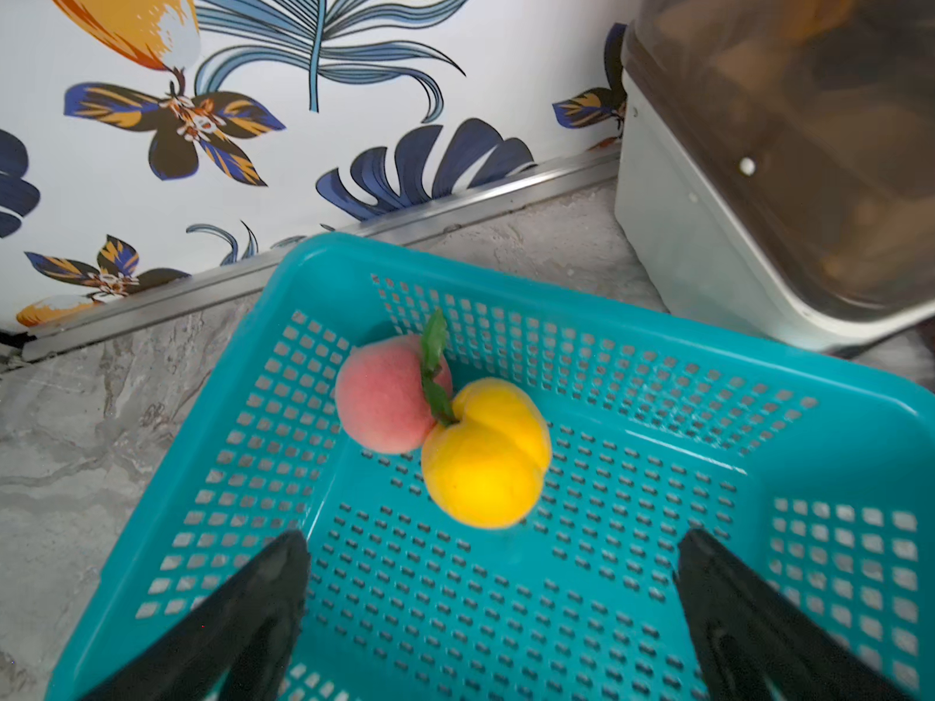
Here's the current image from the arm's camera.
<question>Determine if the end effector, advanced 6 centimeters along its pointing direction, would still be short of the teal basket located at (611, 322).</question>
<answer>yep</answer>
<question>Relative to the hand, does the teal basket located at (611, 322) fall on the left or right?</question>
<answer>Pretty sure it's right.</answer>
